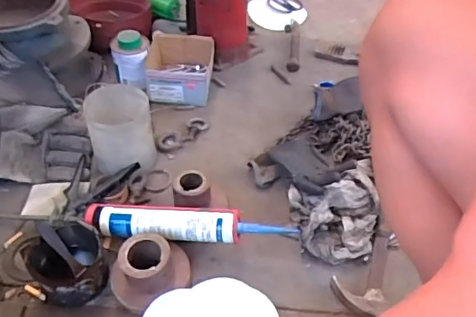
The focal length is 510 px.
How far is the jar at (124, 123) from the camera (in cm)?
96.3
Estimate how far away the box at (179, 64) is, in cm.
116.0
